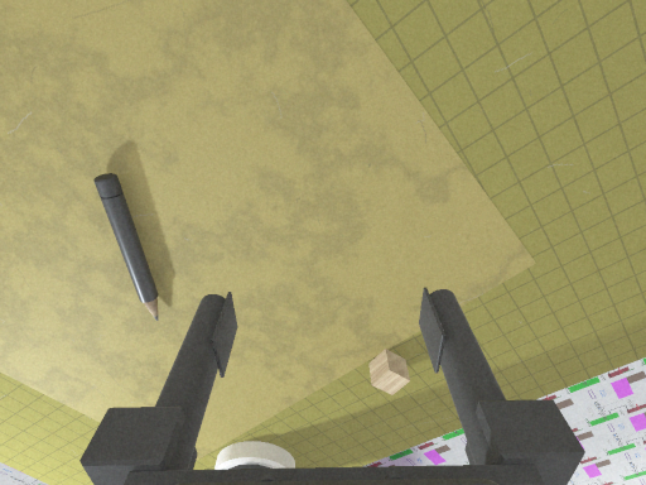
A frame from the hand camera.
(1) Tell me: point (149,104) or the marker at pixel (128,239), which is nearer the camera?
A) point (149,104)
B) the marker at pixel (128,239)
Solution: A
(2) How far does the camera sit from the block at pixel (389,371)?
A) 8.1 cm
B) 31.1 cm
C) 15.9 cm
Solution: B
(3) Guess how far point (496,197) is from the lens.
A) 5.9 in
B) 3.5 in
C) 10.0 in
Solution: C
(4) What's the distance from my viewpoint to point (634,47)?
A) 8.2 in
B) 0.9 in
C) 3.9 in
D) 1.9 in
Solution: A
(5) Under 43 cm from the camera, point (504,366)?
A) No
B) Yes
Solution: B
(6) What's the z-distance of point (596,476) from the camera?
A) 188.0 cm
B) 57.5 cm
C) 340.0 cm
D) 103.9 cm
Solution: A
